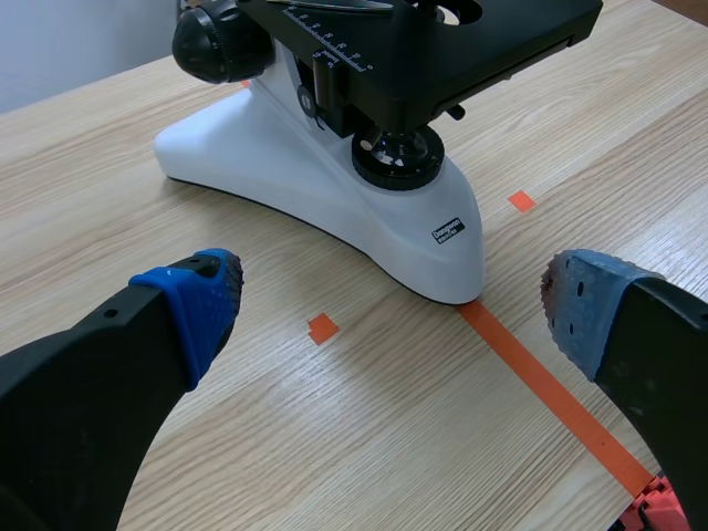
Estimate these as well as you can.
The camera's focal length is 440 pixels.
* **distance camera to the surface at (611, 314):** 9 cm
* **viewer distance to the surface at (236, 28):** 27 cm
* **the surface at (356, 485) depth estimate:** 26 cm
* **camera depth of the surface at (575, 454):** 28 cm
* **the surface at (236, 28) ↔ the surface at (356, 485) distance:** 29 cm
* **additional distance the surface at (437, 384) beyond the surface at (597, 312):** 20 cm
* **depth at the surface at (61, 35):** 106 cm
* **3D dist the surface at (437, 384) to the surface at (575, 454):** 10 cm
